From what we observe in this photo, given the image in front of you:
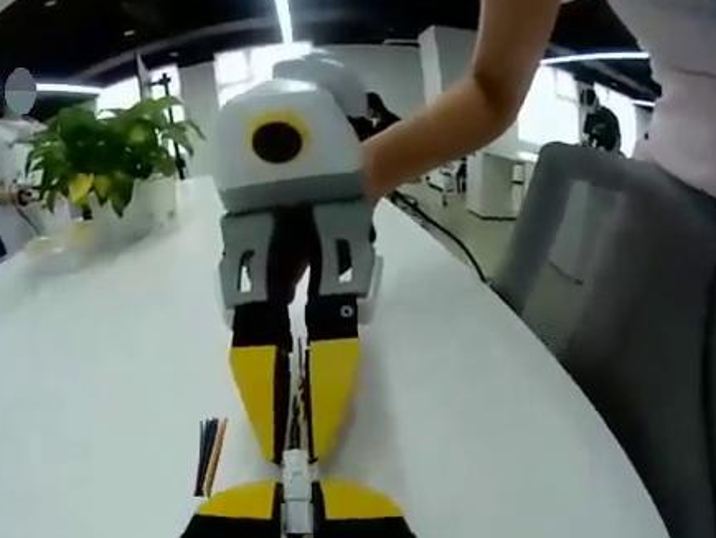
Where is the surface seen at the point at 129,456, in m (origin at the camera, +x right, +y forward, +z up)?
(-0.136, 0.154, -0.111)

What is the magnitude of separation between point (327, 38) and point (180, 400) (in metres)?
6.111

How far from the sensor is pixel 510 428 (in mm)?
183

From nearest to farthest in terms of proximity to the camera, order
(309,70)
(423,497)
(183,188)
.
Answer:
1. (423,497)
2. (309,70)
3. (183,188)

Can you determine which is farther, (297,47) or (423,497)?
(297,47)

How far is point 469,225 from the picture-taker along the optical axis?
3.514m

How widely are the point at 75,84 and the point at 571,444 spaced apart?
6.925 m

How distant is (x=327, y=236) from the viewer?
181mm

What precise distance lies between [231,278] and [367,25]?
6.074m

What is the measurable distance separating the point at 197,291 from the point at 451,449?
0.319 meters

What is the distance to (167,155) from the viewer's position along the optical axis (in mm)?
627

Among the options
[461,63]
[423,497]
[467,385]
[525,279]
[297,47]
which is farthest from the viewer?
[297,47]

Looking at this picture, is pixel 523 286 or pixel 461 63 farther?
pixel 461 63

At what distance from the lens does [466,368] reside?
0.239 metres

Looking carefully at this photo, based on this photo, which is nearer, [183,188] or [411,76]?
[183,188]

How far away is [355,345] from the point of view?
0.467ft

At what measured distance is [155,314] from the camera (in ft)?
1.061

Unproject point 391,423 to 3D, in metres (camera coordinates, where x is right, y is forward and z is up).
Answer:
(0.022, 0.193, -0.091)

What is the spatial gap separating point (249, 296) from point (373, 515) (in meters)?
0.113

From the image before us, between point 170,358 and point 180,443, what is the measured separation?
9.9 cm

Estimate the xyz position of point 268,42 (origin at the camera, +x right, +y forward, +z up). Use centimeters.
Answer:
(-129.4, 482.1, 388.1)

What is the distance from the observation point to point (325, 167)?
17.1 cm

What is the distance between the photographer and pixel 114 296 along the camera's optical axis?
37.0cm
